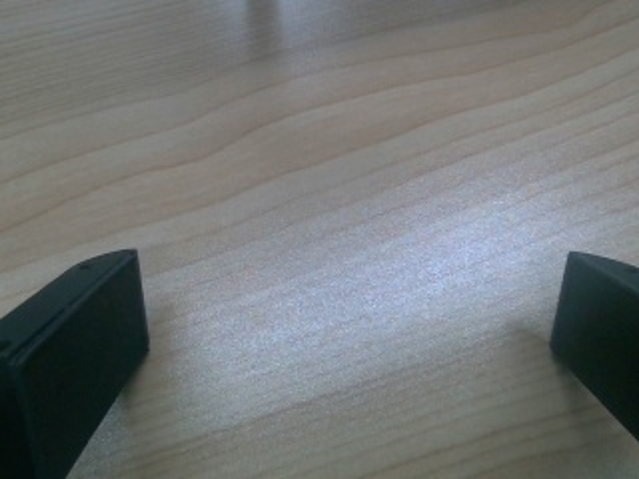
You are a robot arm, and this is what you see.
Input: Camera distance of the spot at (514, 164), in mm? Roughly is fine.
Output: 123 millimetres.
Input: Report the depth value at the spot at (196, 292). Answer in mm. Roughly is fine.
Output: 104 millimetres.
Input: How far does the spot at (576, 134) lie from the point of view of this shot, in mm? Roughly is fine.
Output: 128 millimetres.
Input: Out of the spot at (324, 442) and the spot at (228, 178), which one is the farther away?
Output: The spot at (228, 178).
